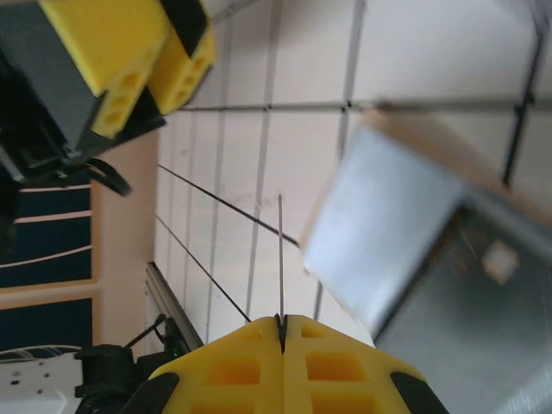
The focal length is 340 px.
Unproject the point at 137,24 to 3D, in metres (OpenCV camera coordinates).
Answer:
(-0.052, -0.069, 0.126)

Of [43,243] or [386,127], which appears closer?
[386,127]

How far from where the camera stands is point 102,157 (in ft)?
2.155

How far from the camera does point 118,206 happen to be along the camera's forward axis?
2.283ft

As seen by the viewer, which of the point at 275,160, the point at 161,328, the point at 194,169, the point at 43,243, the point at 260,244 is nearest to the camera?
the point at 275,160

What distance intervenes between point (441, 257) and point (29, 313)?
784 mm

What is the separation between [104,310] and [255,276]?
22.51 inches

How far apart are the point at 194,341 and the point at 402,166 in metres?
0.401

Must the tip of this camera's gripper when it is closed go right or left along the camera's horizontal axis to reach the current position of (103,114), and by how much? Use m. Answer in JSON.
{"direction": "left", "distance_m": 0.075}

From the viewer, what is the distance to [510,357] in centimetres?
12.4

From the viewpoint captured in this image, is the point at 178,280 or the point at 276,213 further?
the point at 178,280

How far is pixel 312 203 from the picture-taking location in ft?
0.795

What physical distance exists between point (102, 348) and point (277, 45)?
432 millimetres

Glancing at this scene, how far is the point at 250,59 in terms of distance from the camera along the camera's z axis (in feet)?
1.049

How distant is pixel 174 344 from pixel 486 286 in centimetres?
49.8

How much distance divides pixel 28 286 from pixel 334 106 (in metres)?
0.708

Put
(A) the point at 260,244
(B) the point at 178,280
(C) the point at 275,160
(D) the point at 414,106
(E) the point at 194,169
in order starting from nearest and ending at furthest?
1. (D) the point at 414,106
2. (C) the point at 275,160
3. (A) the point at 260,244
4. (E) the point at 194,169
5. (B) the point at 178,280

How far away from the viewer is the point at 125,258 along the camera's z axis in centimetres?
73.0

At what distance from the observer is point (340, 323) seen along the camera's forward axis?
21.8 cm

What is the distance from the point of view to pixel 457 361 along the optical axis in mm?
142

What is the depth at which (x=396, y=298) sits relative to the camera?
0.171 meters

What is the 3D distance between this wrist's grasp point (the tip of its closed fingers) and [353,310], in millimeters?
110

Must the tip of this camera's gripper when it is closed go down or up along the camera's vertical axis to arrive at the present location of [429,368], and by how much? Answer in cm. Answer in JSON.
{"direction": "down", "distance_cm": 3.8}

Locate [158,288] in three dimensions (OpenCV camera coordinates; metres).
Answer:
(-0.229, 0.152, 0.662)

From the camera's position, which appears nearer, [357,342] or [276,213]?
[357,342]

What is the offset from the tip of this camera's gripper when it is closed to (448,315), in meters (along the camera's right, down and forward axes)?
(0.072, 0.011, 0.053)

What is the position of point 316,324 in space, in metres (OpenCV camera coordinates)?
(0.010, 0.028, 0.084)
